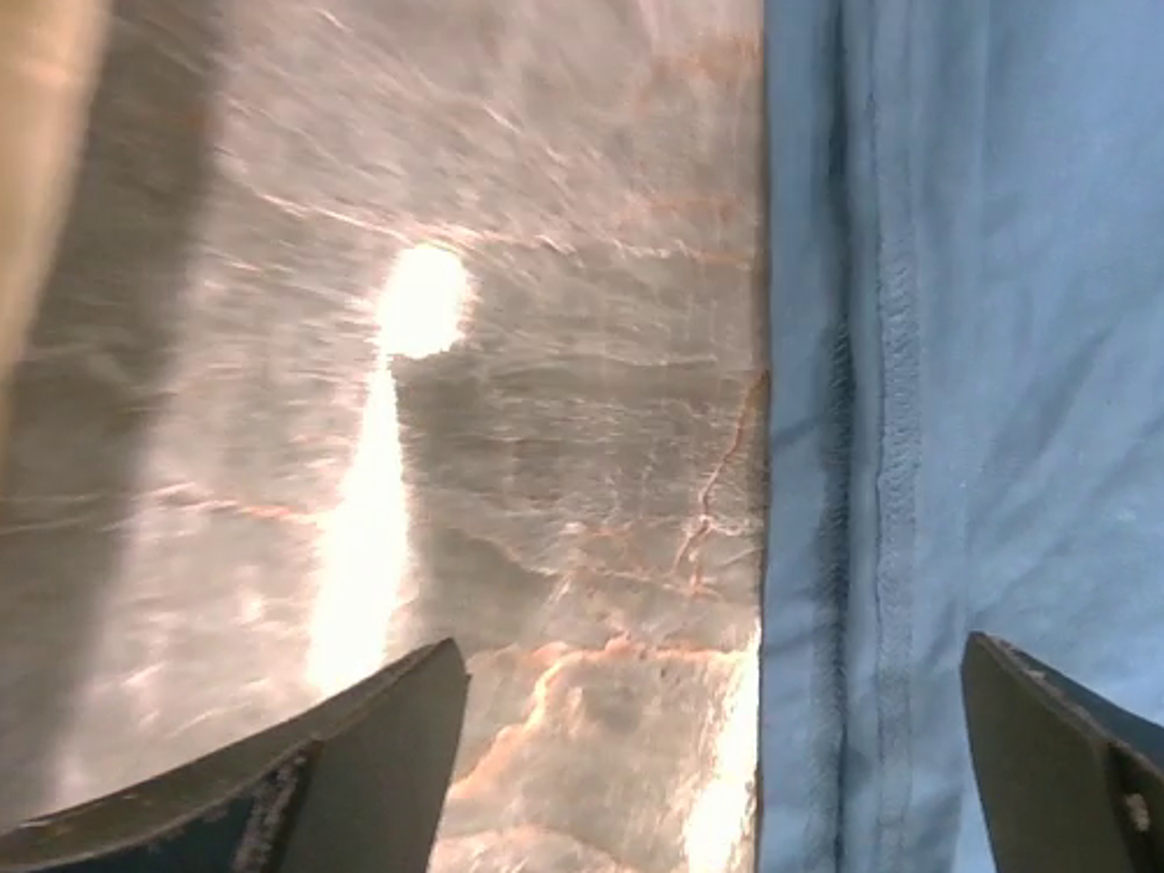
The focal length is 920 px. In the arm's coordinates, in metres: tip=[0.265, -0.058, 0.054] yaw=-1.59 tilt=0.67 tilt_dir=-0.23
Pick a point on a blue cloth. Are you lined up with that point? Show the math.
Blue cloth: pixel (1113, 243)
Going straight down, the gripper lands at: (680, 596)
Offset right in the picture ≈ 0.088 m
Offset up in the picture ≈ 0.071 m
Picture right, in the arm's axes = (cos(yaw), sin(yaw)) = (cos(-1.59), sin(-1.59)) = (-0.019, -1.000)
Picture up, in the arm's axes = (-sin(yaw), cos(yaw)) = (1.000, -0.019)
Move = offset right × picture right + offset up × picture up = 0.088 × (-0.019, -1.000) + 0.071 × (1.000, -0.019) = (0.069, -0.089) m
Goal = tip + move = (0.265, -0.058) + (0.069, -0.089) = (0.334, -0.147) m
Distance to move = √(0.069² + (-0.089)²) = 0.113 m
Lined up (within 0.02 m)? 0.113 ≥ 0.02, so no
